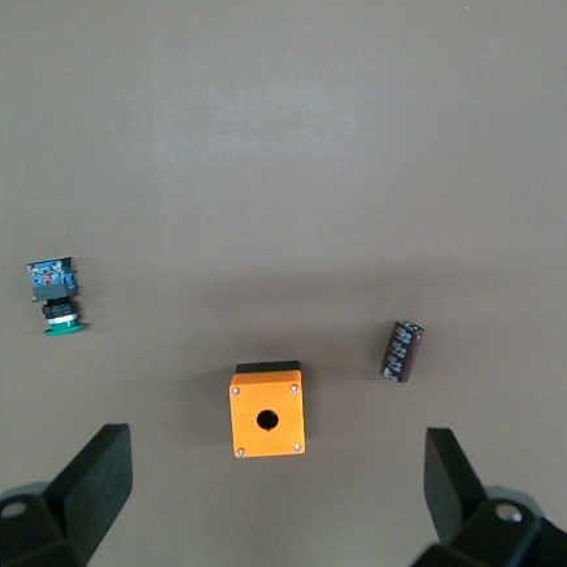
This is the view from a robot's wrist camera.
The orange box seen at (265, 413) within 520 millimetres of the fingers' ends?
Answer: yes
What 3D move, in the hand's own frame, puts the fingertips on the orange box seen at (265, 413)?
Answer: left 38 millimetres, then down 140 millimetres, then forward 339 millimetres
